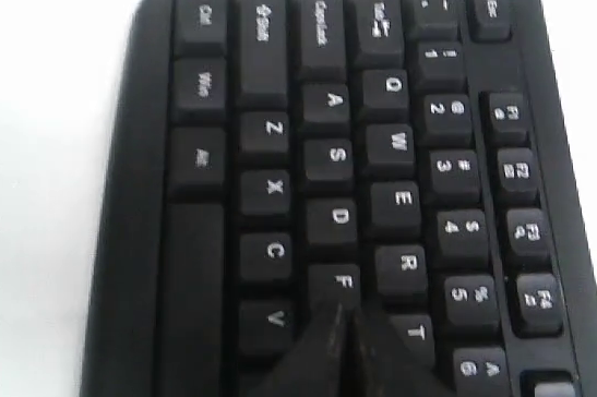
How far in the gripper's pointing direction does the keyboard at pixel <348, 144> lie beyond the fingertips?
around 2.3in
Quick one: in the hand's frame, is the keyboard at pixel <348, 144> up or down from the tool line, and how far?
up by 1.5in
